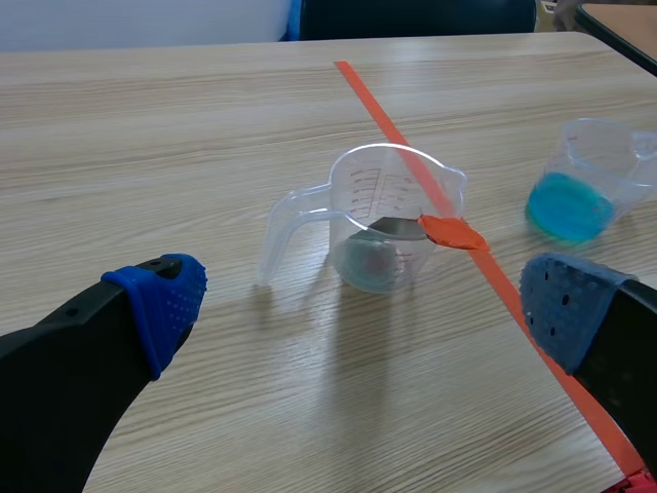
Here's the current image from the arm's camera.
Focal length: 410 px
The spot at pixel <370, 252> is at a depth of 27.0 centimetres.
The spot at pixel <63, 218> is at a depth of 32.4 centimetres.
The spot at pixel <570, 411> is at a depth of 28.3 centimetres.
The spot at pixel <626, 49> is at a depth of 71.3 centimetres.
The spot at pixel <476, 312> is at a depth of 32.3 centimetres.
